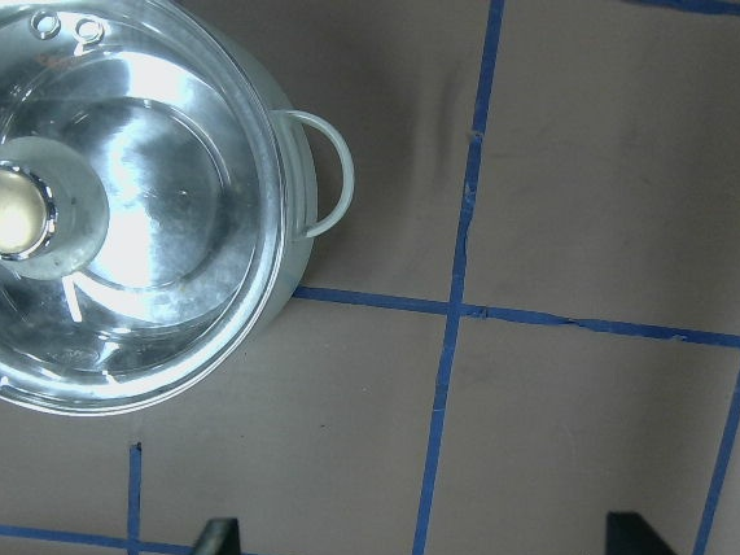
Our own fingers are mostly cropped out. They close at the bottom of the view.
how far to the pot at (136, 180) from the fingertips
0.322 metres
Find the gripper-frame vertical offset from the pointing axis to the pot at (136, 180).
up by 0.116 metres
